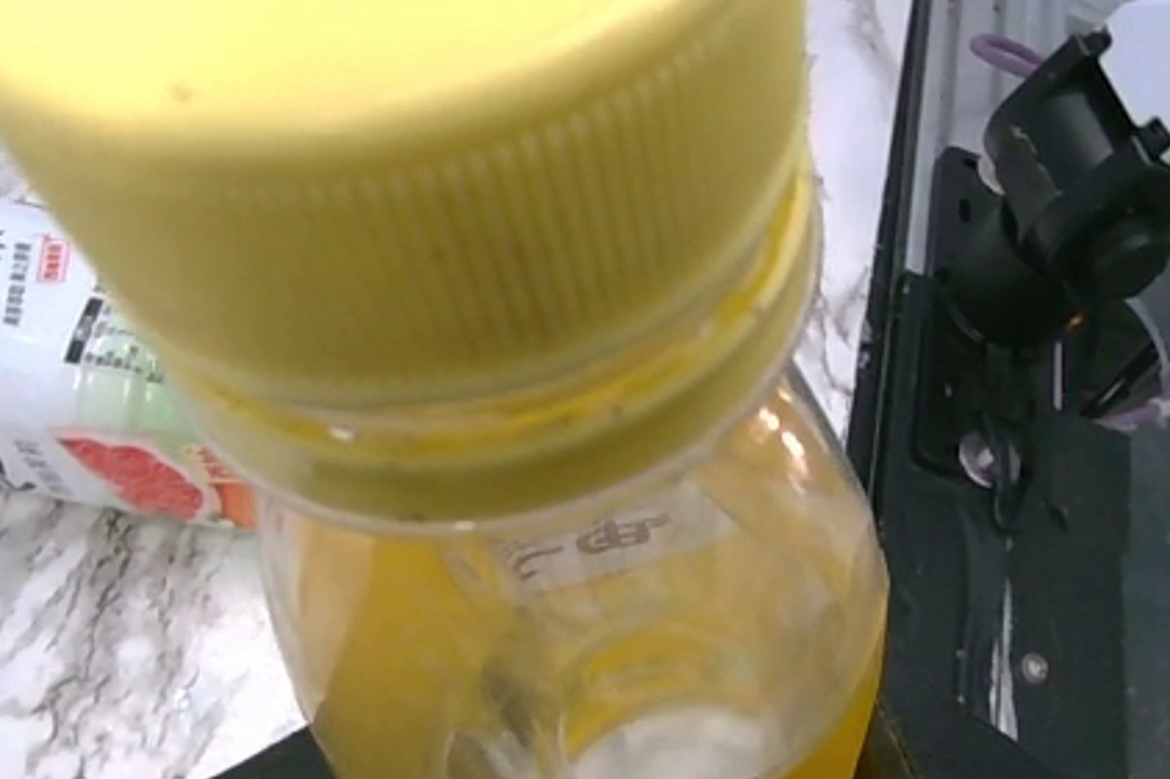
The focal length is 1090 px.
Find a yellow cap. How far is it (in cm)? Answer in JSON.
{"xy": [400, 98], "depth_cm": 3.9}
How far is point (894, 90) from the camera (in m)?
0.606
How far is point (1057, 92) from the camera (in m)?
0.423
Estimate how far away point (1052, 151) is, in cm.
42.6
